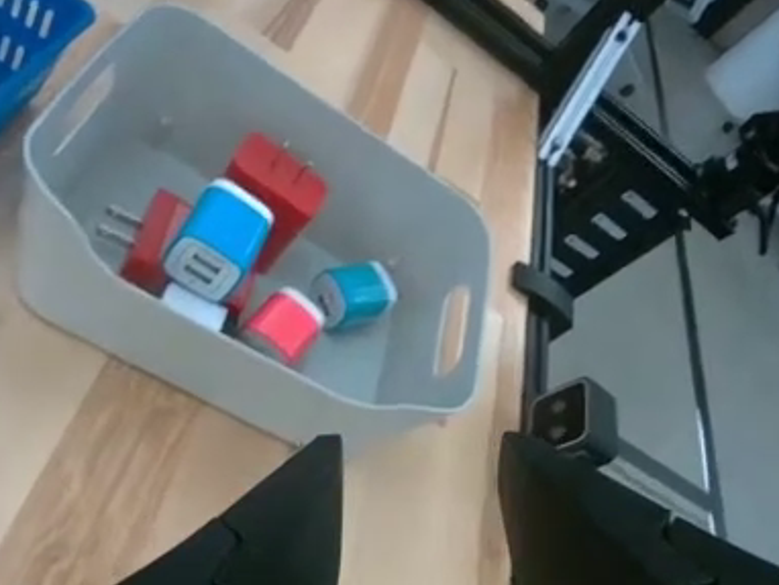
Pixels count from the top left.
> Relative to my fingertips, how far to the side is the red block located at x=268, y=170? Round it. Answer in a sentence.
Measured left/right from the fingertips, the red block located at x=268, y=170 sits 6 cm left.
> Tell me how far into the scene the red block located at x=268, y=170 sits, measured from the camera. Round it. Answer in a sentence.
The z-distance from the camera to the red block located at x=268, y=170 is 31 cm.
> How much higher or lower than the tool line is the red block located at x=268, y=170, as seen by the wrist camera? Round it. Answer in a sentence.
Aligning the fingers with the red block located at x=268, y=170, as seen in the wrist camera, takes a vertical move of 3 cm up.
